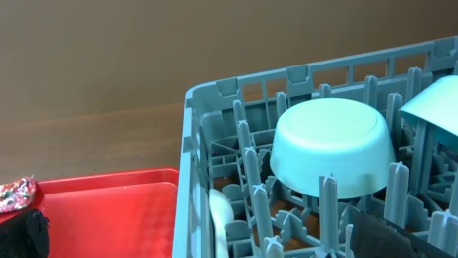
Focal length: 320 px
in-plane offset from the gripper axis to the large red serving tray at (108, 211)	left by 11 cm, down by 21 cm
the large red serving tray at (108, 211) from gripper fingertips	33 cm
